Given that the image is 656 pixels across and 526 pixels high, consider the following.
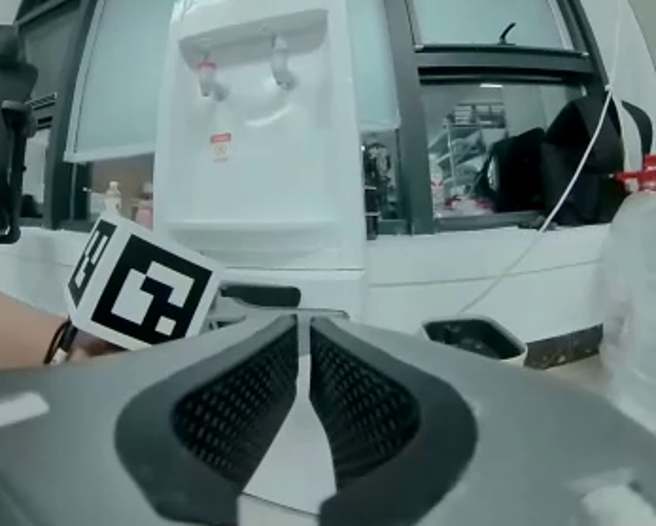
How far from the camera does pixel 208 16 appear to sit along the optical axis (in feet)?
0.971

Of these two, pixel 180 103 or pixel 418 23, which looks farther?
pixel 418 23

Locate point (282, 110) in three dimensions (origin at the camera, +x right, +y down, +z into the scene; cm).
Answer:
(-6.0, -20.3, 34.2)

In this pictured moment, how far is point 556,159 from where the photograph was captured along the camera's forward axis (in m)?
0.783

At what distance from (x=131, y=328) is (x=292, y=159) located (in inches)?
11.03

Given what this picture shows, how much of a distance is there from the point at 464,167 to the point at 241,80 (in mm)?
988

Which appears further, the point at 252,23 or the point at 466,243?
the point at 466,243

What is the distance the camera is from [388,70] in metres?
0.931

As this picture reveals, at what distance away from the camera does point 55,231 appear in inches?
41.37

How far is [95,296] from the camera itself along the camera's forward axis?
122mm

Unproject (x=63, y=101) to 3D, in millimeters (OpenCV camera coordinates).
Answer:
(-1350, -724, 935)

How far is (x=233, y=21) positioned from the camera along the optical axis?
0.960 ft

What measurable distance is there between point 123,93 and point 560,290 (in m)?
1.865

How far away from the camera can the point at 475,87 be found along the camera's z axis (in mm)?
988

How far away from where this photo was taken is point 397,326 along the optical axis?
28.99 inches

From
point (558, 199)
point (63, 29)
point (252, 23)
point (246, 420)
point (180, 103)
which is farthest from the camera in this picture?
point (63, 29)

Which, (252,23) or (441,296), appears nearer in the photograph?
(252,23)

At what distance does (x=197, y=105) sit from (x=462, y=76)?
41.55 inches

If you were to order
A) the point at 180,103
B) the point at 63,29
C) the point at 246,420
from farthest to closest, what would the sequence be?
the point at 63,29 → the point at 180,103 → the point at 246,420

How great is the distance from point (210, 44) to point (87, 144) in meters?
1.284

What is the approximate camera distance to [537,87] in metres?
0.986

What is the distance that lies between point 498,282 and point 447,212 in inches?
16.51

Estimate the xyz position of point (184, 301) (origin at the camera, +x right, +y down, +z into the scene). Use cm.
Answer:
(-7.8, 2.4, 15.0)
